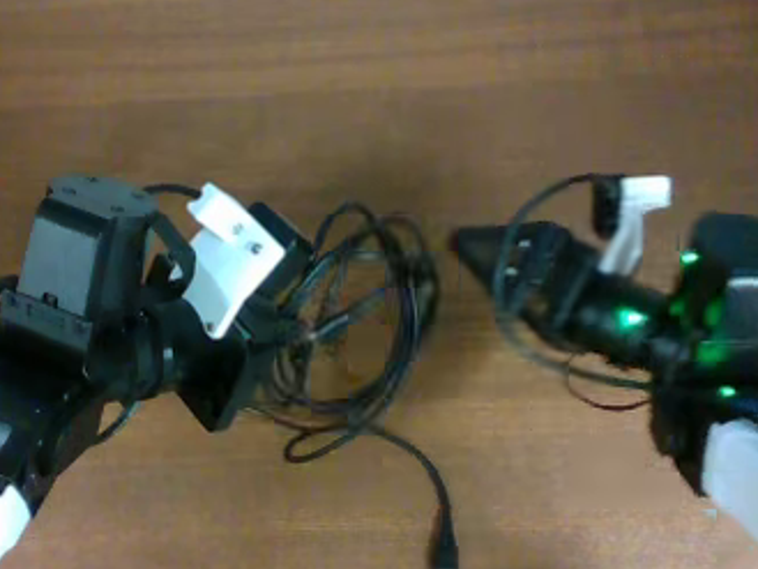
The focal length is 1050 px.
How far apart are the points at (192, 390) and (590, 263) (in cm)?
28.9
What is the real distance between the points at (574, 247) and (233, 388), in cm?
27.5
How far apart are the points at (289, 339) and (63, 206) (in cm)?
22.8
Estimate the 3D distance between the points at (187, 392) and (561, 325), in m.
0.265
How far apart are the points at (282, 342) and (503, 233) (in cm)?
18.1
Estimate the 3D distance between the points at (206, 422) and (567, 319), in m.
0.270
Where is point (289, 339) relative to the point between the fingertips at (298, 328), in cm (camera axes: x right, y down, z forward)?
-0.6, 0.8, -0.7
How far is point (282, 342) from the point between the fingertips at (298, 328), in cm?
1.9
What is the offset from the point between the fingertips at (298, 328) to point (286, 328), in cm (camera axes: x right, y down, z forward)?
-0.8, 0.0, -2.2
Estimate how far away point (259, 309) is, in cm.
63.6
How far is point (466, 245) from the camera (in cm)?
75.6
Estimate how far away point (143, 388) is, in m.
0.589
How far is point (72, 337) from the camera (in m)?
0.523
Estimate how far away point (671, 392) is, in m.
0.670
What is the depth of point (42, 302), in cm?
52.1
